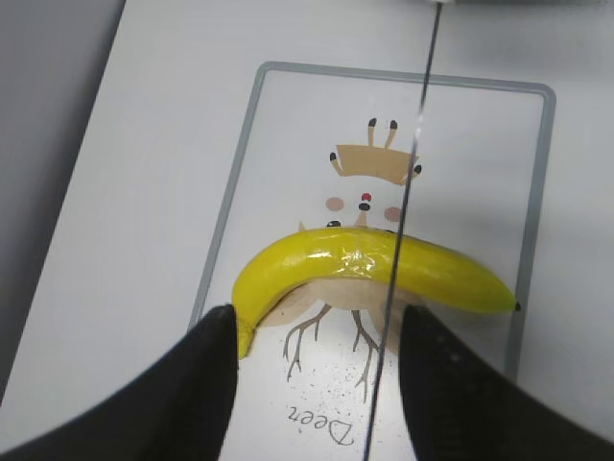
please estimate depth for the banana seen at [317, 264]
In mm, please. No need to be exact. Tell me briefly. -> The camera is 301 mm from the banana seen at [317, 264].
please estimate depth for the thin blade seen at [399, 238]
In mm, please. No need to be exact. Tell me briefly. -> The camera is 301 mm from the thin blade seen at [399, 238].
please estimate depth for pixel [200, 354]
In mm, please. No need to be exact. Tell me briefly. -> The camera is 91 mm from pixel [200, 354].
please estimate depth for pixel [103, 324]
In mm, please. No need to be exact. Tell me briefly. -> The camera is 369 mm from pixel [103, 324].
